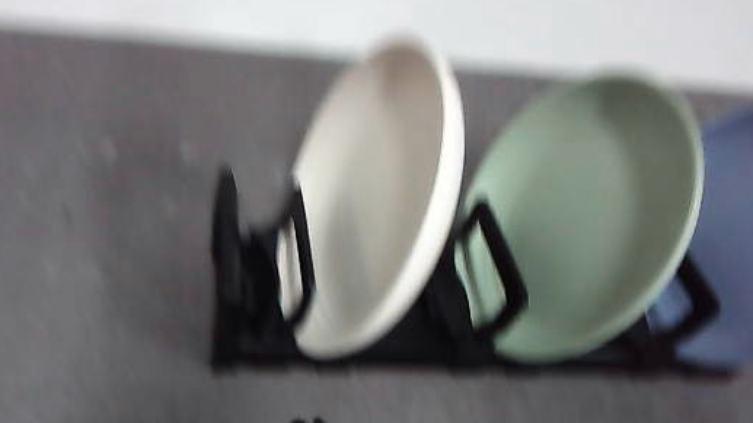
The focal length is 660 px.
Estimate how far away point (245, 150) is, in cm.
58.4
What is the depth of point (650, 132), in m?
0.390
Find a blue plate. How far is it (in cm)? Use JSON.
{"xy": [727, 237], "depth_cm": 48.1}
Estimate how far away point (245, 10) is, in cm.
67.4
